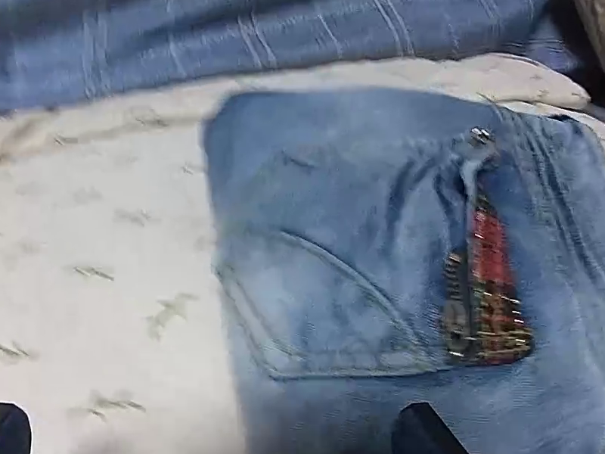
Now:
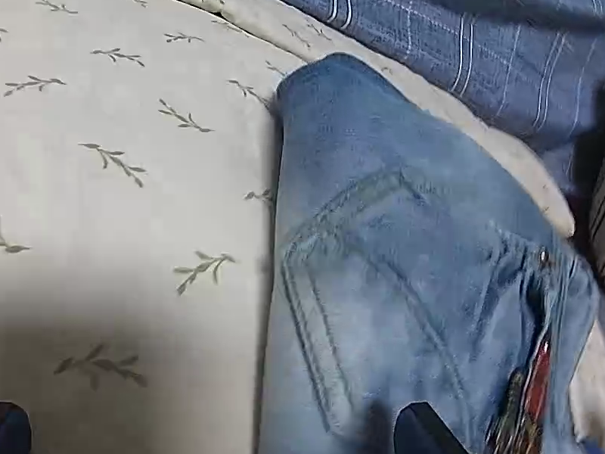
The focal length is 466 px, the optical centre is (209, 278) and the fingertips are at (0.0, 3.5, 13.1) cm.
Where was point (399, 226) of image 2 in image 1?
[286, 196]
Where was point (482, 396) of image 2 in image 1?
[412, 295]
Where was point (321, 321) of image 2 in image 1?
[245, 301]
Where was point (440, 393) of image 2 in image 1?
[363, 310]
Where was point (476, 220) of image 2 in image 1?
[373, 150]
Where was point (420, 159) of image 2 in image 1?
[307, 132]
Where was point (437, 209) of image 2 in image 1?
[327, 163]
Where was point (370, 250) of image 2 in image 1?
[265, 227]
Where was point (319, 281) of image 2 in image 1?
[237, 273]
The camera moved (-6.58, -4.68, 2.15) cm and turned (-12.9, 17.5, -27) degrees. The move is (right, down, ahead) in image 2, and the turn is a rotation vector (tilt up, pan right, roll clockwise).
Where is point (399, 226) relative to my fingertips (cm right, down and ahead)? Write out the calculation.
In image 1: (286, 196)
Lens distortion: large, but it mostly cancels out here
Corrected for the turn = (286, 196) rotated by (12.9, -17.5, 27) degrees = (203, 100)
Shift in x = 203 - 399 = -196 px
Pixels from centre = 203 - 209 = -6 px
Depth = (focal length * move right - pixels from centre * move ahead) / shift = (466 * (-6.58) - (-6) * 2.15) / (-196) = (-3066.28 - (-12.9)) / (-196) = -3053.38 / (-196) = 15.6 cm
Right of the camera ≈ 6.8 cm
Down from the camera ≈ -1.8 cm
From the fingertips = (right, down, depth) - fingertips = (6.8, -1.8, 15.6) - (0.0, 3.5, 13.1) = (6.8, -5.3, 2.5) cm
Between the fingers? no
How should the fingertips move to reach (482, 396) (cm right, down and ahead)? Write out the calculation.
In image 1: (412, 295)
Lens distortion: too large to triangulate
Depth by eye ≈ 12.6 cm
Right of the camera ≈ 8.7 cm
Down from the camera ≈ 3.8 cm
From the fingertips = (right, down, depth) - fingertips = (8.7, 3.8, 12.6) - (0.0, 3.5, 13.1) = (8.7, 0.3, -0.5) cm
Between the fingers? no
